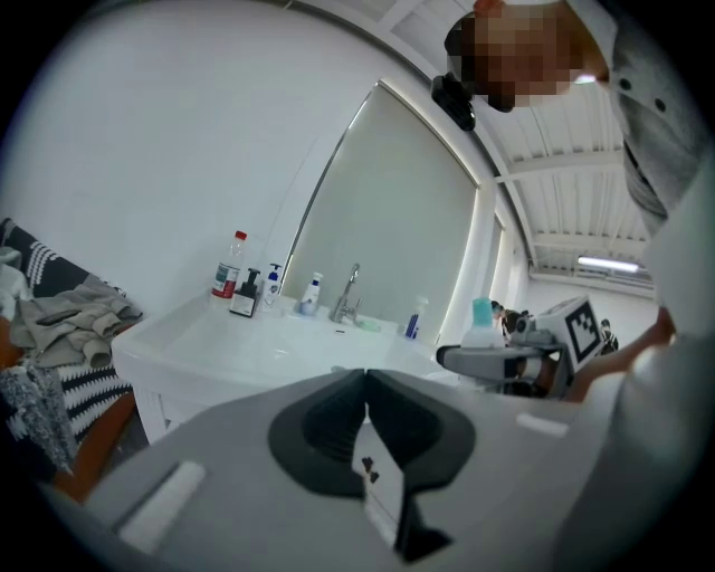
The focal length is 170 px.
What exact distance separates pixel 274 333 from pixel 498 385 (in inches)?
18.24

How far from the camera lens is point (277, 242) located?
0.60 metres

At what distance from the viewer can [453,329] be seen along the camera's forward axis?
4.838 feet

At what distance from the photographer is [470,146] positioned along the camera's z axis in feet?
3.99

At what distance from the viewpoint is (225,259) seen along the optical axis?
15.57 inches

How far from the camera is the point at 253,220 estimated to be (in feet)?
1.79

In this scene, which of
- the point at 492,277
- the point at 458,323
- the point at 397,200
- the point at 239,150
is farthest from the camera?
the point at 492,277

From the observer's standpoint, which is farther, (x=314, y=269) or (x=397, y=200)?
(x=397, y=200)

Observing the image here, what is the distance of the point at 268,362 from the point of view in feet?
0.92

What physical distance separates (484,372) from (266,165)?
2.746 ft

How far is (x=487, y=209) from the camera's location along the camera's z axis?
1476 millimetres

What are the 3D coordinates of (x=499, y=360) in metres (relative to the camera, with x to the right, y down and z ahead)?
(0.125, 0.067, 0.118)

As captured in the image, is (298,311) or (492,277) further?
(492,277)

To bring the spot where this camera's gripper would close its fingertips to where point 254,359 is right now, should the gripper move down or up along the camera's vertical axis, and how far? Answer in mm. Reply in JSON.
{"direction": "down", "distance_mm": 83}

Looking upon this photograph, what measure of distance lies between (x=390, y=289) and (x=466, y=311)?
880 mm

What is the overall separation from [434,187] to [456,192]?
1.208 ft

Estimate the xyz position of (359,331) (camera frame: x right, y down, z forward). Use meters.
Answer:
(-0.005, 0.196, 0.701)

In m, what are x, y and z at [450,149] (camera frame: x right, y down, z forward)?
(0.871, -1.318, 1.246)

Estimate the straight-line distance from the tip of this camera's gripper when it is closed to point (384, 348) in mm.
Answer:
560

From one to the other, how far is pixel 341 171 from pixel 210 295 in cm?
86.4

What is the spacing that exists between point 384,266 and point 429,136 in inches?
49.38

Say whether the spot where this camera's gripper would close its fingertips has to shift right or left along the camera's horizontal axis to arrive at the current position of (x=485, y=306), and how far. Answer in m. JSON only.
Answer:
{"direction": "right", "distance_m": 0.138}

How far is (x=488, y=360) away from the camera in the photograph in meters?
0.12

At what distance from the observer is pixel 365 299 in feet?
3.38

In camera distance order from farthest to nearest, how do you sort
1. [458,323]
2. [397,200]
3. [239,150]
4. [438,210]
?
[458,323] > [438,210] > [397,200] > [239,150]

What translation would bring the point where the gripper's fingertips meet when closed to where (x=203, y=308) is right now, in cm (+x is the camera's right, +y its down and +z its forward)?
(-40.5, 0.7, 22.5)

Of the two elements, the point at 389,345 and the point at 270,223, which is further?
the point at 389,345
